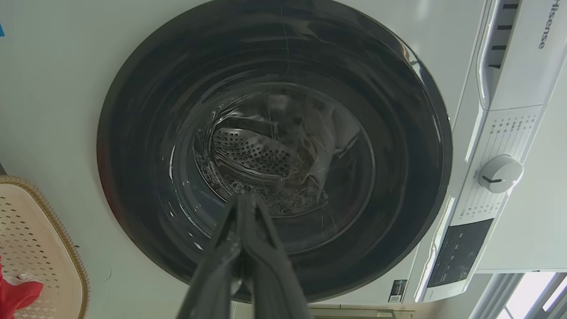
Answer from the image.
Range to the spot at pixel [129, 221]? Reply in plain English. The spot at pixel [129, 221] is at a depth of 17.4 inches.
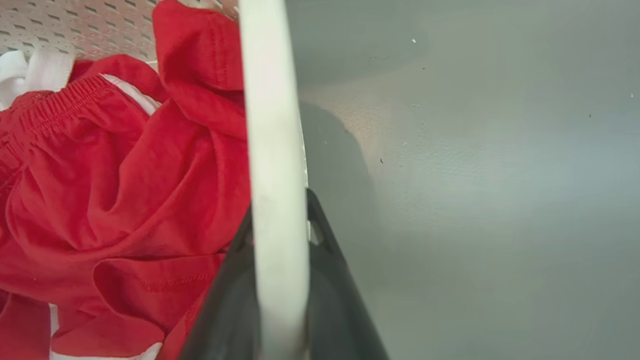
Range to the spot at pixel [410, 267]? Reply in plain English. The spot at pixel [410, 267] is at a depth of 8.6 inches.
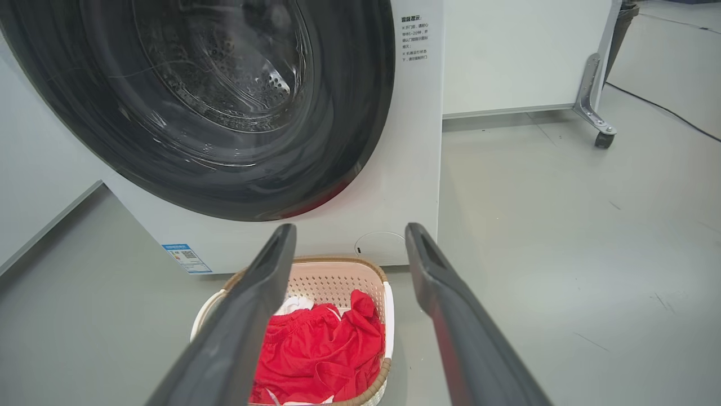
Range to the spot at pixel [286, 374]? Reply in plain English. The spot at pixel [286, 374] is at a depth of 17.6 inches.
